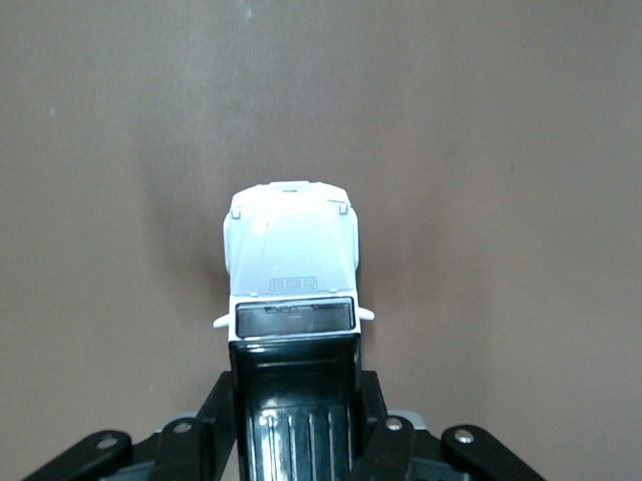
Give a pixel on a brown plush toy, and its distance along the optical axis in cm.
no brown plush toy in this image
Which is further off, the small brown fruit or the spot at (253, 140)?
not in view
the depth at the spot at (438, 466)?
10.3 cm
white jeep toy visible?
yes
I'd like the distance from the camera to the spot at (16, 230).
16.2 cm
